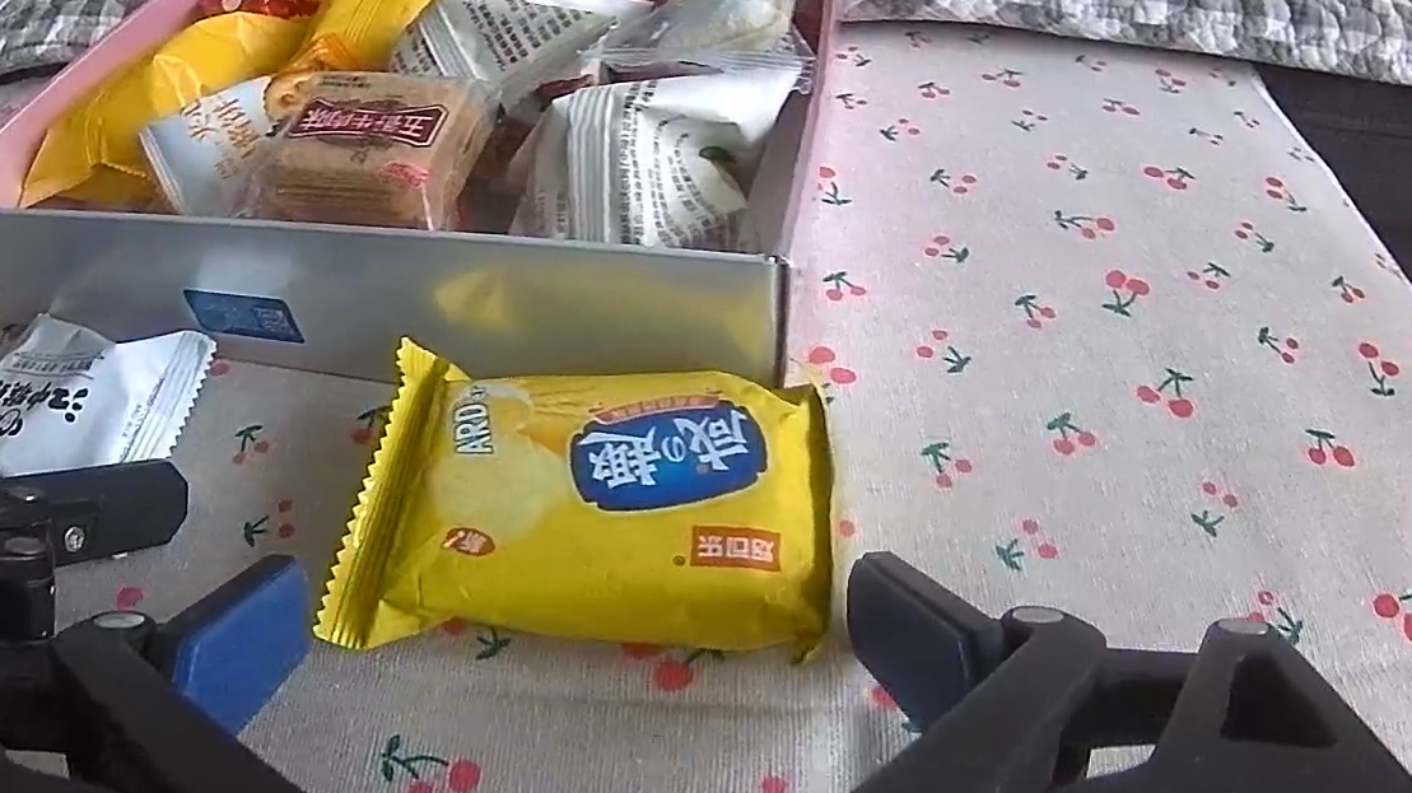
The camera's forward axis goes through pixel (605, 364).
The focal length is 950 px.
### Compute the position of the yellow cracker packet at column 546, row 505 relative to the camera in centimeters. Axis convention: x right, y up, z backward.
(-0.5, -2.7, -15.9)

